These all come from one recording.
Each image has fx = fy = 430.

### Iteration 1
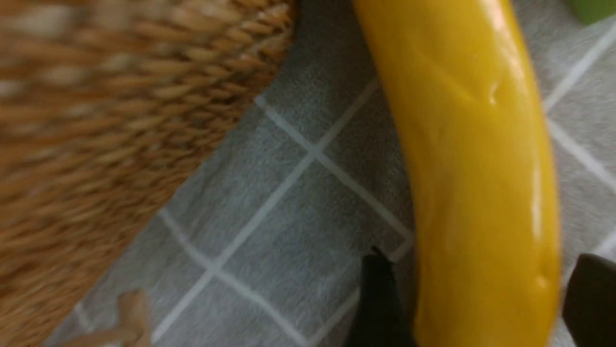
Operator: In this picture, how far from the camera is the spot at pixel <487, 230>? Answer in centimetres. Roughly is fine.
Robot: Close to 9 cm.
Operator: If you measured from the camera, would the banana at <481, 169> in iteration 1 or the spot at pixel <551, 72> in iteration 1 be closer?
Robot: It looks like the banana at <481, 169> in iteration 1 is nearer.

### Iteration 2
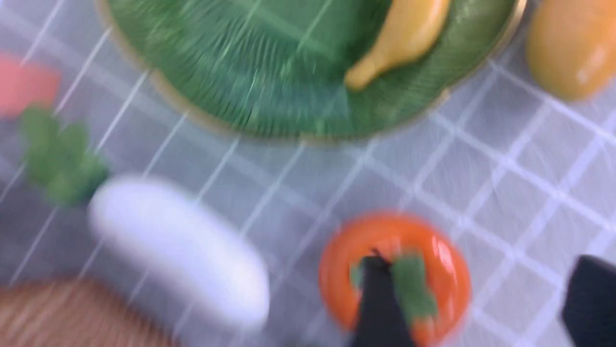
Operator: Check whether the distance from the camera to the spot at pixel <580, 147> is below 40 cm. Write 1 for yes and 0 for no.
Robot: 1
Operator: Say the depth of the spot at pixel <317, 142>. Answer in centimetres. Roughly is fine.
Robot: I'd estimate 29 cm.
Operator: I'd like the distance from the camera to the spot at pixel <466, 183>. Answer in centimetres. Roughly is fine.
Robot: 29 cm, roughly.
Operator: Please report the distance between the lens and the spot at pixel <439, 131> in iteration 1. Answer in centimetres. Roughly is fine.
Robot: Looks like 10 cm.
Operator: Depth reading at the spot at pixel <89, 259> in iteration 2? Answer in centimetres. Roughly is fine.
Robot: Around 30 cm.
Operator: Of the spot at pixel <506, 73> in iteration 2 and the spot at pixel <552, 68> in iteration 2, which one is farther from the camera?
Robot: The spot at pixel <506, 73> in iteration 2 is further.
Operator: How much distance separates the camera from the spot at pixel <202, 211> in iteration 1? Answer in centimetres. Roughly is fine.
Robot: It's 14 cm away.
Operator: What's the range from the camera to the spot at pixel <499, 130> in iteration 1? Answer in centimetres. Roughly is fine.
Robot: 9 cm.
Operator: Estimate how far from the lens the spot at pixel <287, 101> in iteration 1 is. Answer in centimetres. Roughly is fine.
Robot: Estimated at 13 cm.
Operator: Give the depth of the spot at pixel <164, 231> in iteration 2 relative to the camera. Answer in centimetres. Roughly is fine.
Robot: That's 25 cm.
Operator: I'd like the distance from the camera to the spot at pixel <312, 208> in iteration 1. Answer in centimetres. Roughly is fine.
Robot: The spot at pixel <312, 208> in iteration 1 sits about 13 cm away.
